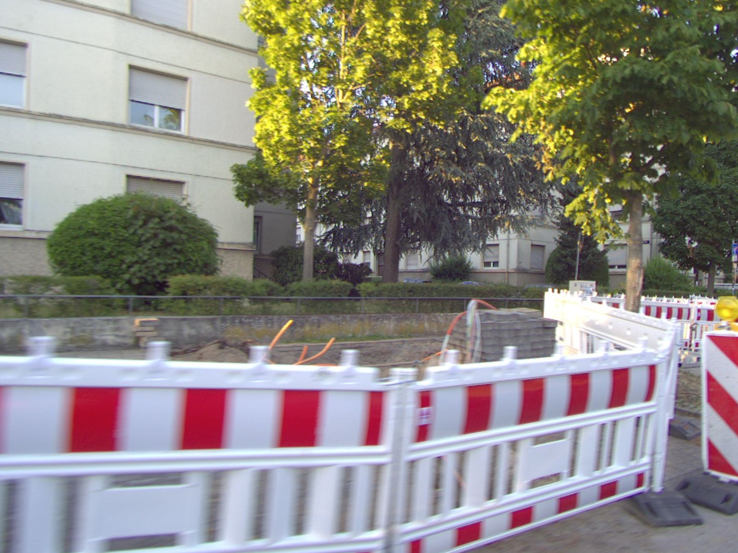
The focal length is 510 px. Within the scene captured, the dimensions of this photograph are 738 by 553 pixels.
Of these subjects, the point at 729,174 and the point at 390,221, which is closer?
the point at 390,221

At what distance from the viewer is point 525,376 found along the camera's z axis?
20.0ft

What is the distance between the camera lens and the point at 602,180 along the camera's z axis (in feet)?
29.2

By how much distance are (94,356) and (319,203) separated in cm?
784

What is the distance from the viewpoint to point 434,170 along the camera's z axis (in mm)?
14299

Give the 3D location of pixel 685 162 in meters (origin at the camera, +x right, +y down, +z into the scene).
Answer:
(4.41, -1.52, 7.08)

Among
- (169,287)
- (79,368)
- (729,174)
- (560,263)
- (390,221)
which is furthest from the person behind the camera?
(560,263)

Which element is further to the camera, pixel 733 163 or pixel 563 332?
pixel 733 163

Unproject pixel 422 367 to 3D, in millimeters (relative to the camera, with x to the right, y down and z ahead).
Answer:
(765, 1253, 7336)

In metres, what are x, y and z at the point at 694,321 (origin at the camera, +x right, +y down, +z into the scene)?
(7.32, 0.97, 11.43)

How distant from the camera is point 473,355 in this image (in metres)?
5.89

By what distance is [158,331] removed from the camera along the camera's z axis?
820cm

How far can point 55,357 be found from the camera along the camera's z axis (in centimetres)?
694

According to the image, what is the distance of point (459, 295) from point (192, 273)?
636 cm

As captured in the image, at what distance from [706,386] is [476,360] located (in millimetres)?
2410

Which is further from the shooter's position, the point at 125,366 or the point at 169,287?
the point at 169,287

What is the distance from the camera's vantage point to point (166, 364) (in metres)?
6.75

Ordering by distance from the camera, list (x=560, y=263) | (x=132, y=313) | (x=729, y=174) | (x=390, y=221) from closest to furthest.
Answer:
(x=132, y=313)
(x=390, y=221)
(x=729, y=174)
(x=560, y=263)

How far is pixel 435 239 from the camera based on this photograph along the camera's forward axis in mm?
16004

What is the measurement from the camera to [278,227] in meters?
24.1

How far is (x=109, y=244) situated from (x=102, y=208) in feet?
2.36

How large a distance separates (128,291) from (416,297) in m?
5.95

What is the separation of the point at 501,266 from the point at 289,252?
66.4 ft
